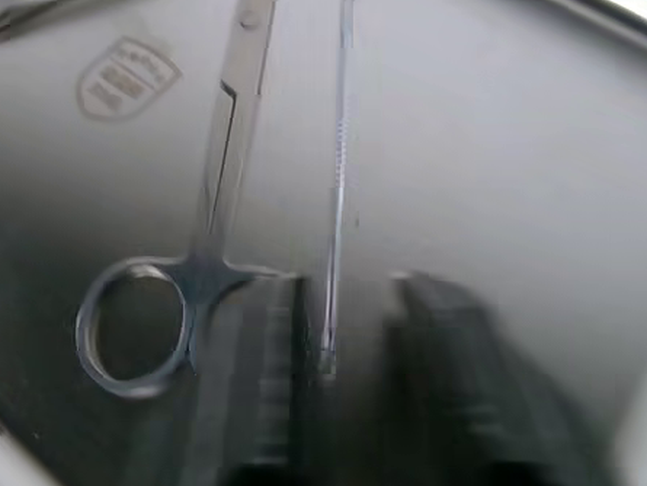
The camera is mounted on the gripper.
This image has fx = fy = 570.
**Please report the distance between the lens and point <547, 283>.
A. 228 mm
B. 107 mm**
B.

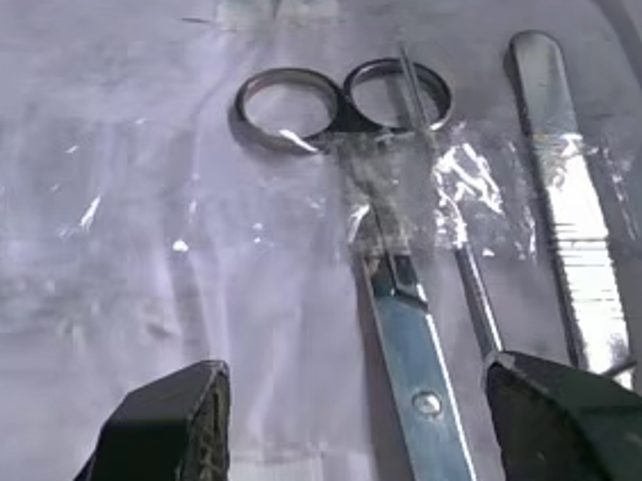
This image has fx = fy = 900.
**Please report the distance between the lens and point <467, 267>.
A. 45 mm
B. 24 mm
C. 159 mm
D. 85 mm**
C.

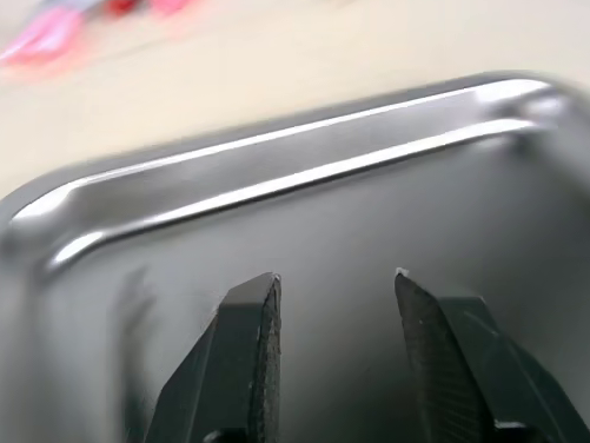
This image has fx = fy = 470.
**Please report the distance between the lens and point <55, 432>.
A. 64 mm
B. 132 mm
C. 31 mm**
B.

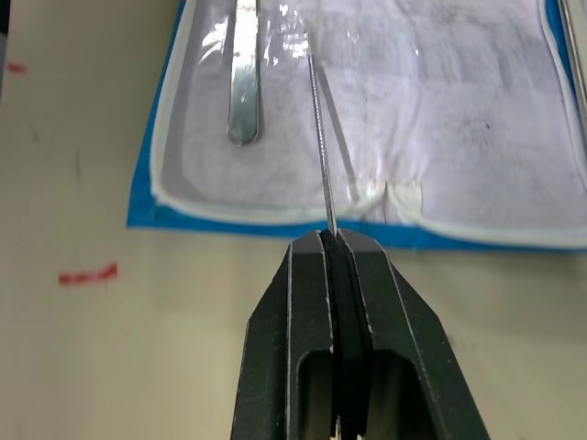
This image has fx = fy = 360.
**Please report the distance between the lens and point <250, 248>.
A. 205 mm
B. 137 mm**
B.

